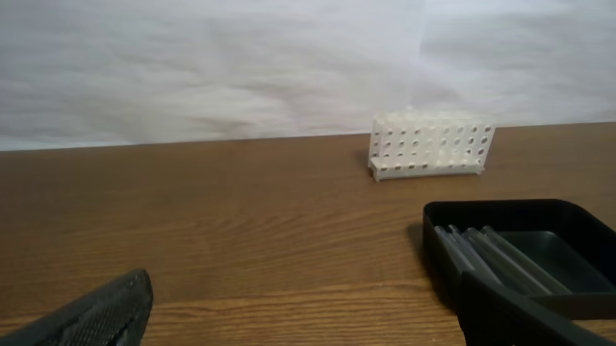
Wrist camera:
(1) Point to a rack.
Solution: (430, 145)
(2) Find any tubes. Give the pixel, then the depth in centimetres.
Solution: (500, 259), 34 cm
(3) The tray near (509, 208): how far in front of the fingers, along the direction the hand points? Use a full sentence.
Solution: To be level with the tray near (509, 208), the gripper must still advance 25 cm.
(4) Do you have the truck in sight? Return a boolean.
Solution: false
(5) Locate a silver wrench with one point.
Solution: This image doesn't seem to have a silver wrench in it.
